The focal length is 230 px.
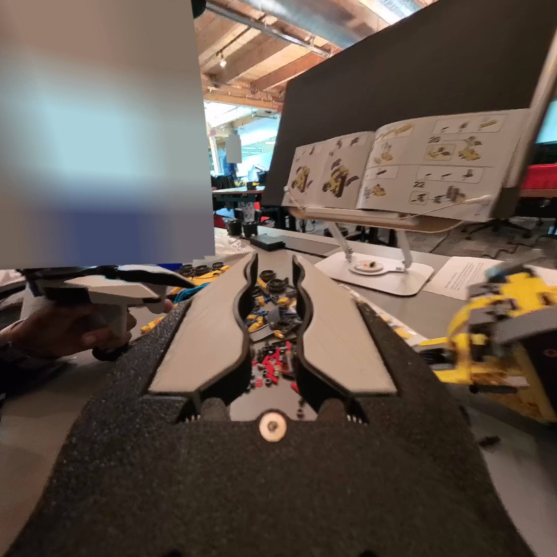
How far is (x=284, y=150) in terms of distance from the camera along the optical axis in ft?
1.767

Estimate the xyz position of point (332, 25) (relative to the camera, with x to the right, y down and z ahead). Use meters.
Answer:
(0.699, -3.245, 3.003)

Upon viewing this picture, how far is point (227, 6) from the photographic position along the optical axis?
3.377 m

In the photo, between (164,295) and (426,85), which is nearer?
(164,295)

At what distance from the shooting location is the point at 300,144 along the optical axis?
50.0 centimetres

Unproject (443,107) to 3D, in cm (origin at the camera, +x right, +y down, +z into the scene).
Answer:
(21.9, -22.7, 30.9)

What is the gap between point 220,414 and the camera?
0.187 feet

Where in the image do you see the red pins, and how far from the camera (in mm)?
(274, 366), 278 mm

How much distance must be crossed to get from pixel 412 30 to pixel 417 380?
1.657ft

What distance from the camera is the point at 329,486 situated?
1.72 inches

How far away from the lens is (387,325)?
0.084 m

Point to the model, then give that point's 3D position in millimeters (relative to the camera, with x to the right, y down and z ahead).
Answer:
[497, 325], at (147, 32, 157)

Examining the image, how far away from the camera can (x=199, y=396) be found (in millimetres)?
63

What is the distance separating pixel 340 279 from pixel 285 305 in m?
0.141

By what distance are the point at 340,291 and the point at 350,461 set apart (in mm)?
64

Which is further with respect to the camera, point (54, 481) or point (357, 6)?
point (357, 6)

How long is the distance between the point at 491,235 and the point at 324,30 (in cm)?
339.7

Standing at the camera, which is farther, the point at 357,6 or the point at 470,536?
the point at 357,6

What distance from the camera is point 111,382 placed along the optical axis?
65 mm
